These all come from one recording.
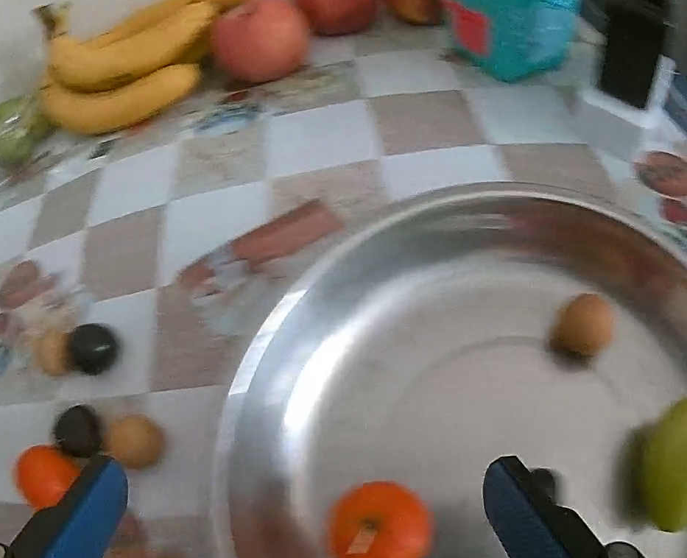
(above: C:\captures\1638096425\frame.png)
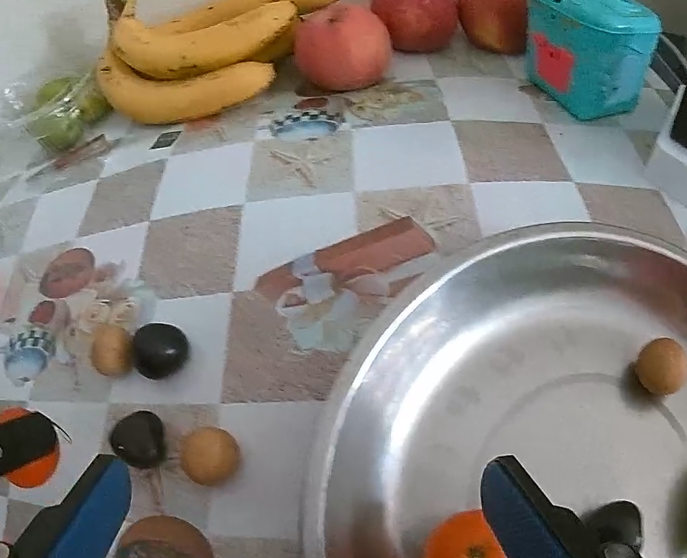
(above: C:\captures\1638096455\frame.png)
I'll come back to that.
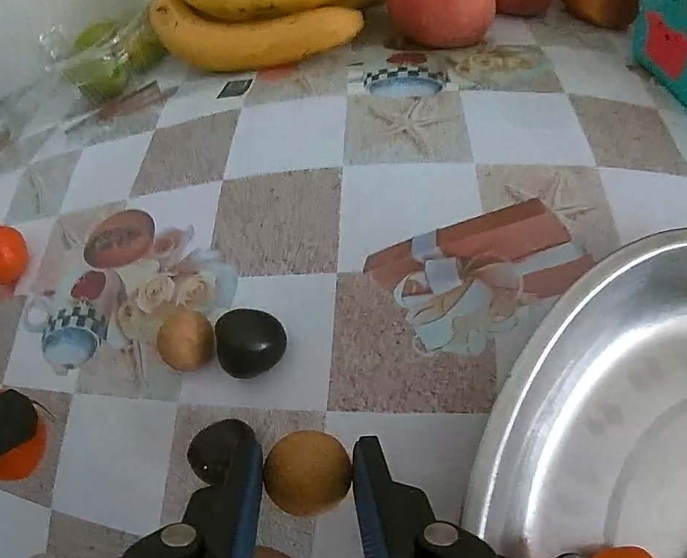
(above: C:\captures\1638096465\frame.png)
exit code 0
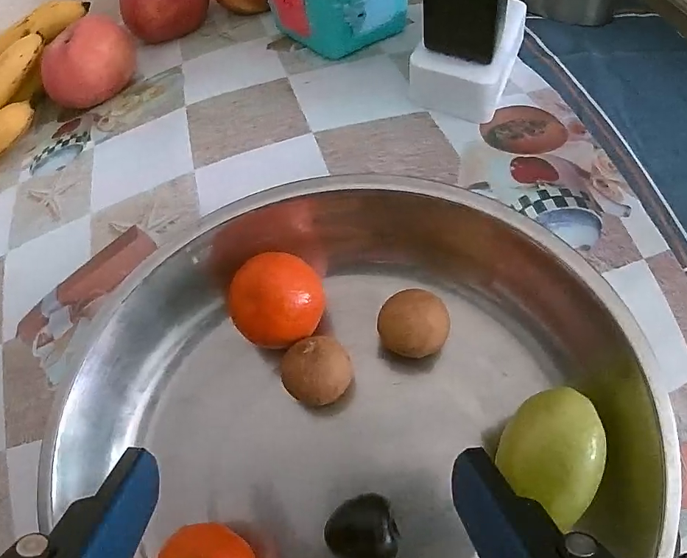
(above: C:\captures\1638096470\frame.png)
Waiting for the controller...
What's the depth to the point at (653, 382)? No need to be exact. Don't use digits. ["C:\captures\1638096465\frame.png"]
fifteen centimetres
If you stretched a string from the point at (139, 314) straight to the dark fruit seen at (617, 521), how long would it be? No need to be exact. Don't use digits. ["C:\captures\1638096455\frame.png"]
twenty-six centimetres
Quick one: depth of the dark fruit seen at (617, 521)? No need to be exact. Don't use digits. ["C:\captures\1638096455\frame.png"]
thirteen centimetres
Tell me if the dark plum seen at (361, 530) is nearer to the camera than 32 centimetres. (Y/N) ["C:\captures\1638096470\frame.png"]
Y
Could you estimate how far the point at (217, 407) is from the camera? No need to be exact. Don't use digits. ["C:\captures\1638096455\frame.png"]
twenty centimetres
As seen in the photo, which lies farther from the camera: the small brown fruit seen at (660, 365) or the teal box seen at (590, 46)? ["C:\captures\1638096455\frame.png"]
the teal box
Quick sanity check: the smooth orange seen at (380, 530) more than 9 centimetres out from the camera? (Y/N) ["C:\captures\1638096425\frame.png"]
Y
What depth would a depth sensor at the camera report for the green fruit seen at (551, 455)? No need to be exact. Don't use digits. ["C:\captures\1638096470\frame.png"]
twelve centimetres
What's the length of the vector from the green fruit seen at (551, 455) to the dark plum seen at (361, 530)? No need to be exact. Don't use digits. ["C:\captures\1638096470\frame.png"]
seven centimetres
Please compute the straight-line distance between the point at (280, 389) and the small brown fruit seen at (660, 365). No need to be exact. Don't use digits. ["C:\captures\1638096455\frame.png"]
eighteen centimetres
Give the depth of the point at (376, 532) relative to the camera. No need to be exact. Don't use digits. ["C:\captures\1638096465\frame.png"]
eight centimetres
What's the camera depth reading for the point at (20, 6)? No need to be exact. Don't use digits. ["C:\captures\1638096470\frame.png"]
twenty-nine centimetres
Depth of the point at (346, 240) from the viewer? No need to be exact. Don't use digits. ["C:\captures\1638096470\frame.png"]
nineteen centimetres
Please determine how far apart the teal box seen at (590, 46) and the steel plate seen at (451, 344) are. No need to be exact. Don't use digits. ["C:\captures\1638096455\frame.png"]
twenty-two centimetres
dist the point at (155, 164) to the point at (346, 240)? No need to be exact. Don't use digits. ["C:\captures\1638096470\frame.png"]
thirteen centimetres
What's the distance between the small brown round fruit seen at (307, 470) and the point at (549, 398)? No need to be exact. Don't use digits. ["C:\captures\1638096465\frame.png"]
nine centimetres
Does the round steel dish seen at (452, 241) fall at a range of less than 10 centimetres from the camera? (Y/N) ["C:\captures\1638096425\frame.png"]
N
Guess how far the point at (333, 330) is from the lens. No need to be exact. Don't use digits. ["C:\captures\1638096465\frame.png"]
nineteen centimetres
